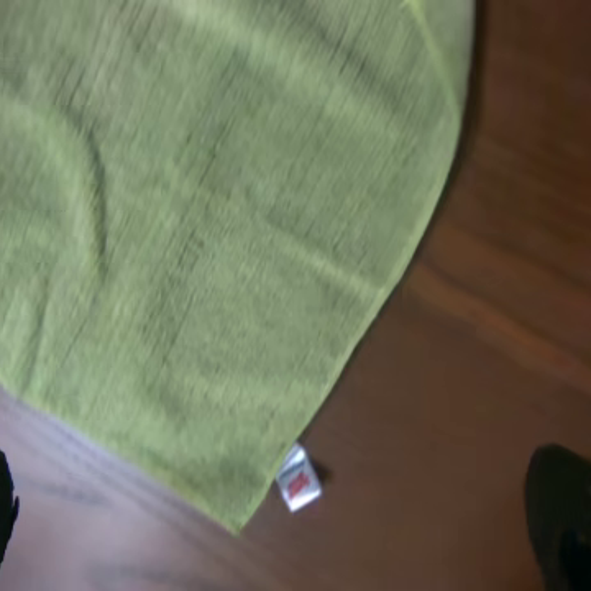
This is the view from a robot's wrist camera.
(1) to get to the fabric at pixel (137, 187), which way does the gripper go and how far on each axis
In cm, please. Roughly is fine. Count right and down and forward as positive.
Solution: [-7, -1, 20]
